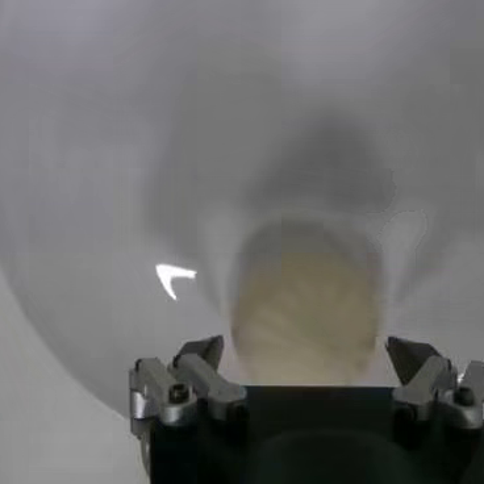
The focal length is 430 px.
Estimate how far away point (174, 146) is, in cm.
23.4
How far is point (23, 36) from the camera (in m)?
0.22
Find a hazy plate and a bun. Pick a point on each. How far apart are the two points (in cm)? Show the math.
Hazy plate: at (99, 197), depth ~ 23.4 cm
Bun: at (303, 316), depth ~ 25.3 cm
Gap in the image plane ~ 13.1 cm
Depth gap = 25.3 - 23.4 = 1.9 cm
Straight-line distance = sqrt(gap in the image plane**2 + depth gap**2) = sqrt(13.1**2 + 1.9**2) = 13.2 cm
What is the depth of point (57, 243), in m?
0.24
